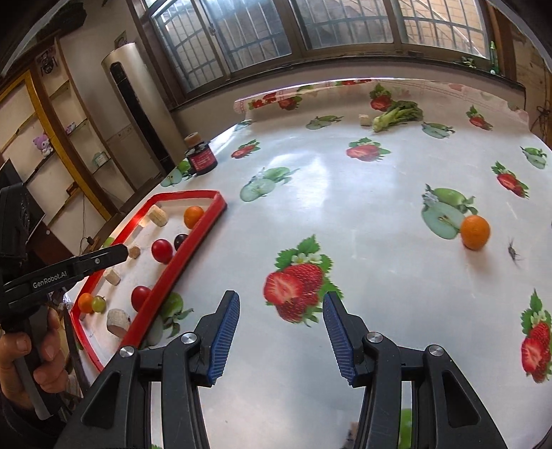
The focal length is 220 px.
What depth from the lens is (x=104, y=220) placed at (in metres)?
1.69

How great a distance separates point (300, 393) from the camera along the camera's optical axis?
0.13m

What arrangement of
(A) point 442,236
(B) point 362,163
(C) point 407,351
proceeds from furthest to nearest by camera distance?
(B) point 362,163
(A) point 442,236
(C) point 407,351

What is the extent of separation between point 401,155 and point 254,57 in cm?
165.6

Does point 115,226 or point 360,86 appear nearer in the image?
point 360,86

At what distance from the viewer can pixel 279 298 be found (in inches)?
7.67

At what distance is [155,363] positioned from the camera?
61mm

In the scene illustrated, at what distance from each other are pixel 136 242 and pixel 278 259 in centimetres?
29.5

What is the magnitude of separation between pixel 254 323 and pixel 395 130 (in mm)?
420

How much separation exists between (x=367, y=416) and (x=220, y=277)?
0.21 m

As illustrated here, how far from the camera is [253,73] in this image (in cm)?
134.6

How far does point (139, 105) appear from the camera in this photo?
142.1 cm

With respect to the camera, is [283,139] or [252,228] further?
[283,139]

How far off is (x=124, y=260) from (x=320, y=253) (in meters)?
0.20

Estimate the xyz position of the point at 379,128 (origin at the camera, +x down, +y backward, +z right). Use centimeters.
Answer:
(-19.2, -36.7, 20.2)

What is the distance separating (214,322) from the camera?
0.09 metres

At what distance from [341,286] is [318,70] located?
1.35 metres

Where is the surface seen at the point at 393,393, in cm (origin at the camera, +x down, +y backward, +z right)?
(5.0, -4.4, 3.5)

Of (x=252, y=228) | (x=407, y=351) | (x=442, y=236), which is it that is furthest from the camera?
(x=252, y=228)

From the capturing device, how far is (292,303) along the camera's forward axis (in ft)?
0.61

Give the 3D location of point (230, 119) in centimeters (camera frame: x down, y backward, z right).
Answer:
(-89.0, -166.8, -38.4)

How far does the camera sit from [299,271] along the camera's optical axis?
8.27 inches

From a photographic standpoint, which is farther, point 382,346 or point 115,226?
point 115,226
